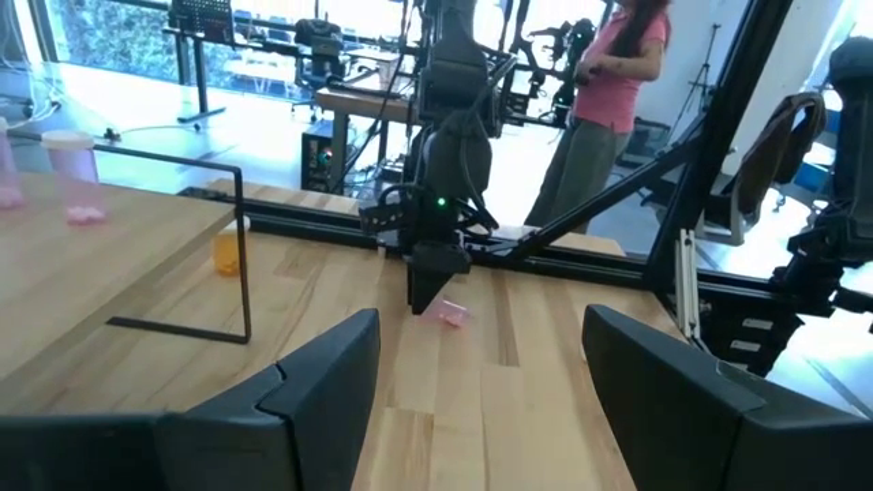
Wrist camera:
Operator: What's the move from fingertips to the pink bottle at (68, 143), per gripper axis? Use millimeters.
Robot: Move 253 mm left, 23 mm up and 193 mm forward.
